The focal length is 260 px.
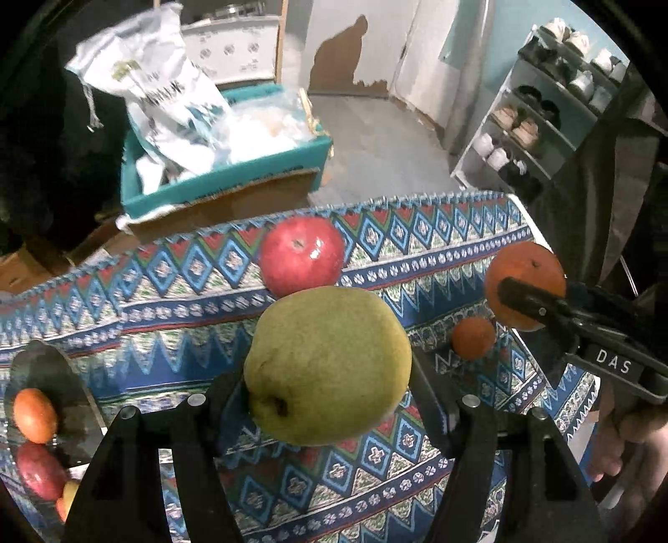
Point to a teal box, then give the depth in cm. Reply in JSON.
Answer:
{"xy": [226, 179], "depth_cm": 33.4}

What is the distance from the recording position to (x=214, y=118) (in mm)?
349

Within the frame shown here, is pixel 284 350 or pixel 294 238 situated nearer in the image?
pixel 284 350

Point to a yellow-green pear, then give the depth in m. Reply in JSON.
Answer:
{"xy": [326, 355], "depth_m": 0.079}

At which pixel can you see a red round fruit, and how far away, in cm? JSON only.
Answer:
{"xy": [303, 255], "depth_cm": 18.8}

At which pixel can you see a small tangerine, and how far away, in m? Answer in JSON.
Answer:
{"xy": [472, 338], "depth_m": 0.223}

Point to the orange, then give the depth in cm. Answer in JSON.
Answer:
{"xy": [528, 267], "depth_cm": 13.1}

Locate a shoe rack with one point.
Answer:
(543, 117)

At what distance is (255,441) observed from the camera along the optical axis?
0.165 m

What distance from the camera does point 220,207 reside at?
0.372 m

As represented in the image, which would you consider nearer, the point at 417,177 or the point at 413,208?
the point at 413,208

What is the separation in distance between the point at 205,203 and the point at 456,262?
368 millimetres

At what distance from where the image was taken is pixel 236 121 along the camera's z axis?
1.094 ft

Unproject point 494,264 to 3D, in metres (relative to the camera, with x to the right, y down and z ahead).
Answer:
(0.116, -0.012, 0.156)

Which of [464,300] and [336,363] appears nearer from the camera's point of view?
[336,363]

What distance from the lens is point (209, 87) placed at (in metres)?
0.349

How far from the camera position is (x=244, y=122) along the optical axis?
34.1cm

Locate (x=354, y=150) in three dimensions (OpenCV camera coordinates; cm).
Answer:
(9.5, -56.6, 99.8)

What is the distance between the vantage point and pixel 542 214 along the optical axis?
53.9 cm

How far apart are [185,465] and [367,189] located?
0.935m

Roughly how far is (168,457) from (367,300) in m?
0.189

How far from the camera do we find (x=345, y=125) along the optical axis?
110.3 cm

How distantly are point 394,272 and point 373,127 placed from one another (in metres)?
1.190
